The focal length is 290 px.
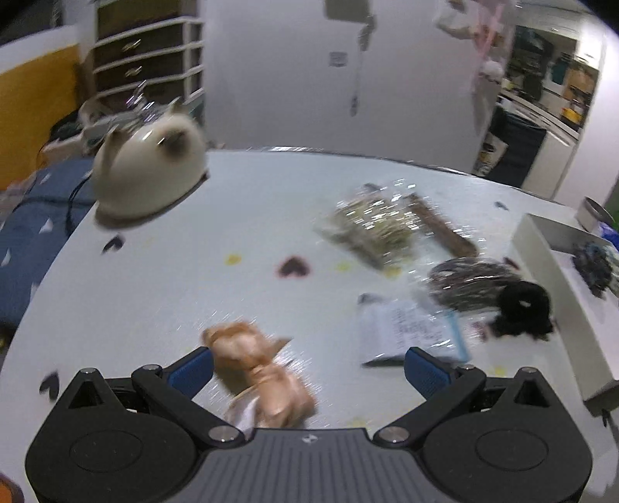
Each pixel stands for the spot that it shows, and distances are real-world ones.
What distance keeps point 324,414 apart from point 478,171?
1.383 m

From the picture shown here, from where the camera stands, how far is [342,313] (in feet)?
0.831

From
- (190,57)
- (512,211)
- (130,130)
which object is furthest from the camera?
(190,57)

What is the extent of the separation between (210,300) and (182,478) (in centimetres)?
21.9

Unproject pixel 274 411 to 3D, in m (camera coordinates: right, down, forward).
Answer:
(-0.019, 0.073, 0.152)

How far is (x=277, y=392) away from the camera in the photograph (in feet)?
0.544

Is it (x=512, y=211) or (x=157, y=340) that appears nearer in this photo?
(x=157, y=340)

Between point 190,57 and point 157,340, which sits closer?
point 157,340

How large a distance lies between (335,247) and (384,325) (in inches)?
4.24

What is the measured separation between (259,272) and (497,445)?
25.2cm

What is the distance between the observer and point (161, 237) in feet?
0.987

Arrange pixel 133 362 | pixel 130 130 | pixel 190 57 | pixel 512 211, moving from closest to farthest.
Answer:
pixel 133 362 → pixel 130 130 → pixel 512 211 → pixel 190 57

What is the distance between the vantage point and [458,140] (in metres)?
0.987

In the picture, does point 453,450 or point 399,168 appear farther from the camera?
point 399,168

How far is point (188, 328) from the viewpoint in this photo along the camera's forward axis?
0.230 m

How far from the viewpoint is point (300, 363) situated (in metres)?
0.220

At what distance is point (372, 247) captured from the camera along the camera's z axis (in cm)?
29.0

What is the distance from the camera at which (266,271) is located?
27.9cm

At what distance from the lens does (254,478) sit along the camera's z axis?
4.6 centimetres

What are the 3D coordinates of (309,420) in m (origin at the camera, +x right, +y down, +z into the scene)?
(0.001, 0.098, 0.190)

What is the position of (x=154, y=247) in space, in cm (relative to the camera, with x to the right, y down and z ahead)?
(-17.1, -3.9, 28.8)

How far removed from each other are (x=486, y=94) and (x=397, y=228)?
41.68 inches

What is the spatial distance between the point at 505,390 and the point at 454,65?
117.6 centimetres
